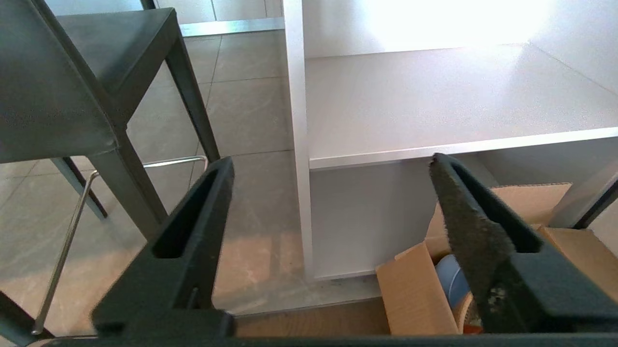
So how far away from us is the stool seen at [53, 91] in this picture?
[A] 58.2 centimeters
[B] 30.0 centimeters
B
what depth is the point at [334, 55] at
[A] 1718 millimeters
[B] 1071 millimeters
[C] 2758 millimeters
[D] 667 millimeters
D
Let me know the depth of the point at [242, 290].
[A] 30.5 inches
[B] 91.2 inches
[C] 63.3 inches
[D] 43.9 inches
A
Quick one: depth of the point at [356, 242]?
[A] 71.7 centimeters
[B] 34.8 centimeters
A
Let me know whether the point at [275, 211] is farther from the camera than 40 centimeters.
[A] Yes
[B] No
A
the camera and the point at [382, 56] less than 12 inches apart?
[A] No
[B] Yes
A
